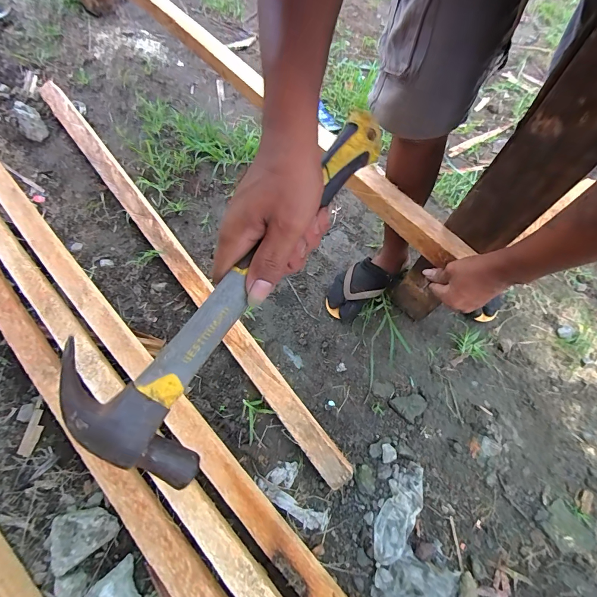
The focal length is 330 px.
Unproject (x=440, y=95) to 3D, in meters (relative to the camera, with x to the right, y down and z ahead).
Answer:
(0.183, -0.263, 0.429)

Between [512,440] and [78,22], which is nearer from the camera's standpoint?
[512,440]

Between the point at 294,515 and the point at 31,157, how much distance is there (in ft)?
3.842

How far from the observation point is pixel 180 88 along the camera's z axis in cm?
113.2

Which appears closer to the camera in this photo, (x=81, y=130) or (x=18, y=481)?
(x=18, y=481)

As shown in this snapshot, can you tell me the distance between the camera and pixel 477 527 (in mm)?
618

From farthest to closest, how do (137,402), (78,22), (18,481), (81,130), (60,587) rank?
(78,22), (81,130), (18,481), (60,587), (137,402)

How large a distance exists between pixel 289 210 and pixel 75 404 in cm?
17.5

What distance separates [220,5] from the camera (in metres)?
1.317

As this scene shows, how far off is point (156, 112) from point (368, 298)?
88.5 cm

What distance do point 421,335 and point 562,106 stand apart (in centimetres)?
52.8

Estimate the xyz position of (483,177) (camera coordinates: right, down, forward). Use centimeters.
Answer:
(25.6, -16.7, 45.8)

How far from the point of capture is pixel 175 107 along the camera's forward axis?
106.6 cm

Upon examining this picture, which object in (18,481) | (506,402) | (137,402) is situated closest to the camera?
(137,402)

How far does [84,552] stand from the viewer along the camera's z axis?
0.553 meters

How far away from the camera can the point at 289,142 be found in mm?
224

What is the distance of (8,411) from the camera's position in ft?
2.196

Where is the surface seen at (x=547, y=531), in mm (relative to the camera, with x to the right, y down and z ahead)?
(457, 428, 609)

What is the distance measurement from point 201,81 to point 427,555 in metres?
1.458

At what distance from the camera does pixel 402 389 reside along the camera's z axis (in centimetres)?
72.0

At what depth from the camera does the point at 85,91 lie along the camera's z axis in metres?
1.094

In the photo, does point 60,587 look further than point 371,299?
No

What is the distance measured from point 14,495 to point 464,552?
0.828m
